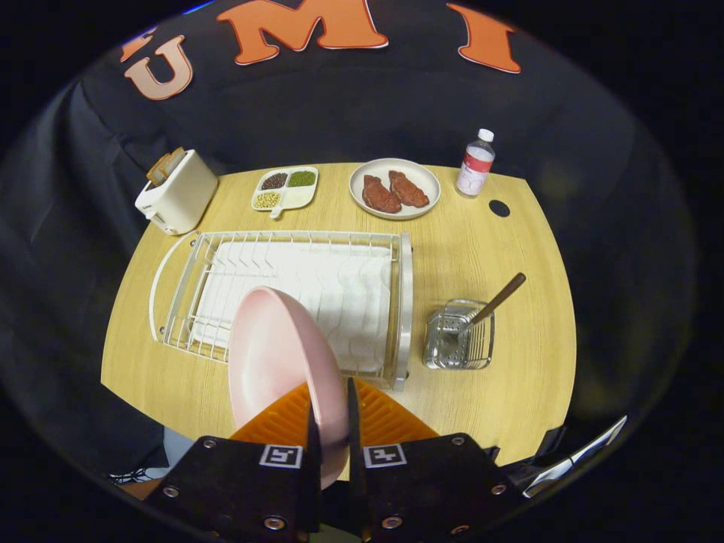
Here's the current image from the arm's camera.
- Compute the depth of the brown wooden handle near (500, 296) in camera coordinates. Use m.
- approx. 0.262 meters
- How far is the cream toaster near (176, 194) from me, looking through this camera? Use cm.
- approx. 41.1 centimeters
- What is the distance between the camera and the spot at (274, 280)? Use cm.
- approx. 42.4 centimeters
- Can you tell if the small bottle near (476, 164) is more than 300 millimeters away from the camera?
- yep
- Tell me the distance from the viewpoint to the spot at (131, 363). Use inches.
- approx. 13.2 inches
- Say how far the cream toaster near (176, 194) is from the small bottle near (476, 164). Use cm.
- approx. 63.5 centimeters
